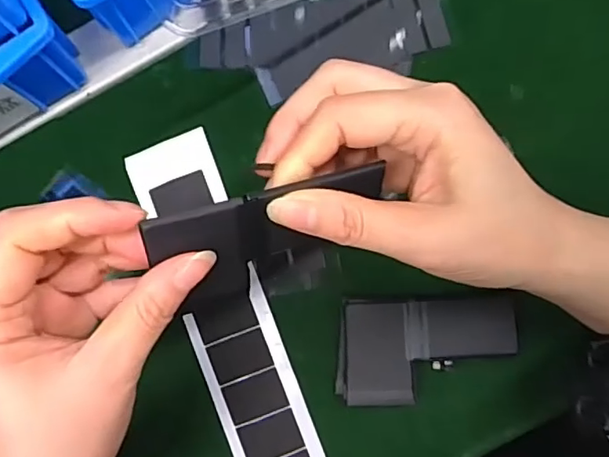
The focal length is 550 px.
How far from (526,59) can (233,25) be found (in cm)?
17.6

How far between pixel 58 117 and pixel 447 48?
239mm

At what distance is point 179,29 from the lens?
0.350 meters

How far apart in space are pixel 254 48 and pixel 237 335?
0.570ft

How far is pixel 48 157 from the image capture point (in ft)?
1.139

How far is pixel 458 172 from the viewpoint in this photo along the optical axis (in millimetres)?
197

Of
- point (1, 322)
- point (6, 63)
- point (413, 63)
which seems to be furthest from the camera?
point (413, 63)

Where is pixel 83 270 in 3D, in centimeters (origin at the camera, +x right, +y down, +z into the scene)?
(-8.6, 1.7, 21.4)

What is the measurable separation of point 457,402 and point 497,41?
0.212 metres

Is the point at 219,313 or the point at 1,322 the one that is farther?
the point at 219,313

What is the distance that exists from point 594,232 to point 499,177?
0.057m

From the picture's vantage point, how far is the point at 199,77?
346mm

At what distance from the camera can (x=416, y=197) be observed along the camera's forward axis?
20.7 cm

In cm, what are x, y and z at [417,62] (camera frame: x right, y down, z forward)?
(6.8, -9.8, 34.0)

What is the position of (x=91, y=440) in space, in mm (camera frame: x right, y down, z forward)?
(-77, 76, 191)

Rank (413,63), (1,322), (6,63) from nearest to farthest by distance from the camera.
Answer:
(1,322), (6,63), (413,63)

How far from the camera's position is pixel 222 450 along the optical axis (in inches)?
12.09

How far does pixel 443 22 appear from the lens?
1.124 feet

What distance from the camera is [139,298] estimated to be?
19.4 centimetres

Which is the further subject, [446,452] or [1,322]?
[446,452]

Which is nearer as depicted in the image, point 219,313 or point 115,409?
point 115,409

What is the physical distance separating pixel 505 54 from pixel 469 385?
195 millimetres

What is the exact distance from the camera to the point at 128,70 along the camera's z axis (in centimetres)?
34.6
